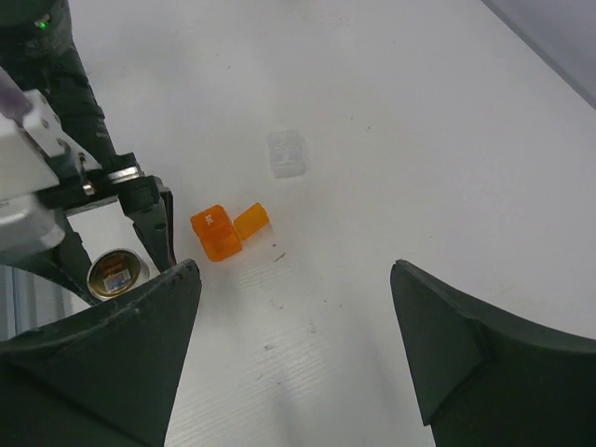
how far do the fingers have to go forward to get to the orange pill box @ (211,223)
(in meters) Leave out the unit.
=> 0.179
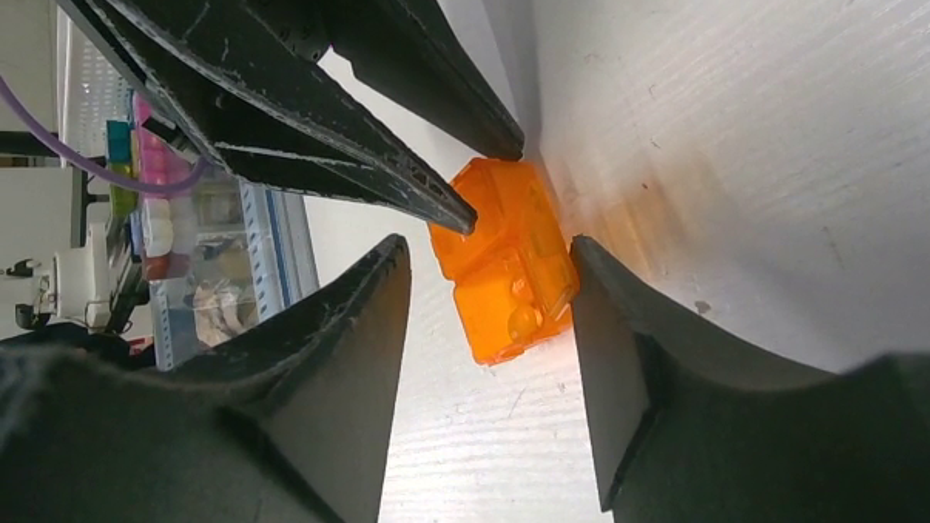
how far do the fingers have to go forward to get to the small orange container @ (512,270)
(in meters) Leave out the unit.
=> 0.010
